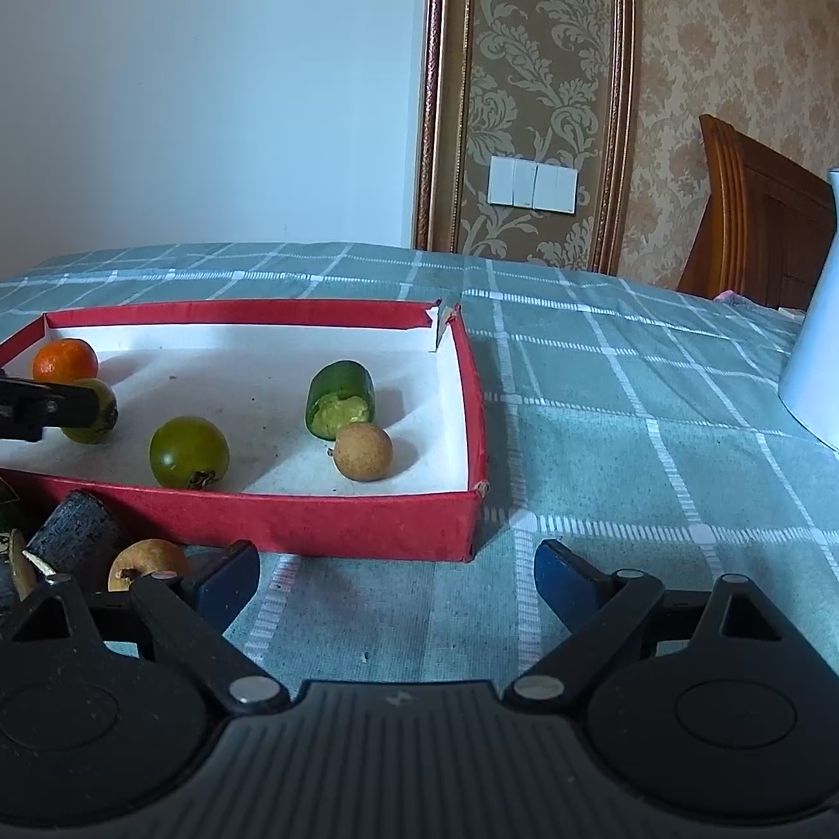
Q1. Which has fewer pixel columns between it and the image's right edge: the green tomato @ (188, 447) or the brown fruit @ (361, 451)?
A1. the brown fruit

Q2. If the picture were rotated 270 degrees clockwise, would the green tomato @ (188, 447) appear below or above the brown fruit @ (361, 451)?
A2. below

